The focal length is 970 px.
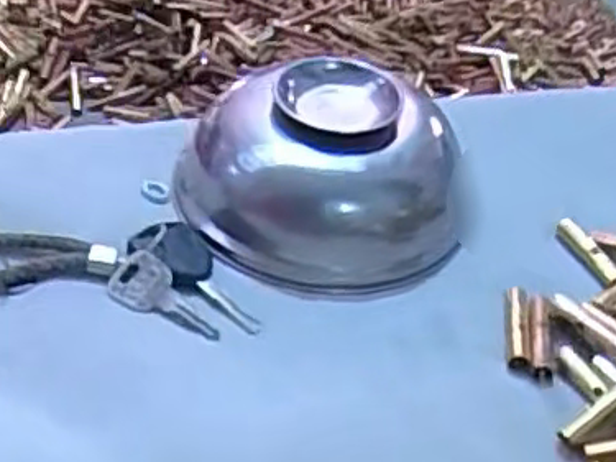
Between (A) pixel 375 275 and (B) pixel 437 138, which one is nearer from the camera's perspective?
(A) pixel 375 275

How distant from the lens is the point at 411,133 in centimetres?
46.2

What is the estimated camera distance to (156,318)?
15.80 inches

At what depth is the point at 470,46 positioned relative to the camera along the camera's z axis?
3.081ft

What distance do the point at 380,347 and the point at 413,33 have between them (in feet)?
1.939

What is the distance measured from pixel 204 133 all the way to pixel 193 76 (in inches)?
15.57

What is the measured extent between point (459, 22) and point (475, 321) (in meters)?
0.589

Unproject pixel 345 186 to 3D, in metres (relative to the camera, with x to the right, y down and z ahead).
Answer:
(0.017, -0.020, 0.433)

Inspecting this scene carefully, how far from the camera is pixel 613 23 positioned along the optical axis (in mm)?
1094

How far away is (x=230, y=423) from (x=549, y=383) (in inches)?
5.34

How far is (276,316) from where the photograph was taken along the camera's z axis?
414 millimetres

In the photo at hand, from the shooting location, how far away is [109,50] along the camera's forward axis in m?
0.889

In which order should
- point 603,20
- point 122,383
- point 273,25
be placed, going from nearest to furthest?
point 122,383
point 273,25
point 603,20

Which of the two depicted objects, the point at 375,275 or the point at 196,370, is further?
the point at 375,275

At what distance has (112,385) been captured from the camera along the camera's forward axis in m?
0.366

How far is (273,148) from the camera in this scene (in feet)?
1.449

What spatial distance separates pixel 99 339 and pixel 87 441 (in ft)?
0.169

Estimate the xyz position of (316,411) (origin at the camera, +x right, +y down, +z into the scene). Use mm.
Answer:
(3, 70, 377)

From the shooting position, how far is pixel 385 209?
1.447ft

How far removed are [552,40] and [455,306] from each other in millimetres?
683

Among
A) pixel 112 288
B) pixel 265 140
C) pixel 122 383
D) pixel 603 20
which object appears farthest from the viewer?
pixel 603 20

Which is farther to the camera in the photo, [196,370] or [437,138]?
[437,138]

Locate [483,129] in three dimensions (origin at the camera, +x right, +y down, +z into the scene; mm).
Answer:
(97, -56, 535)
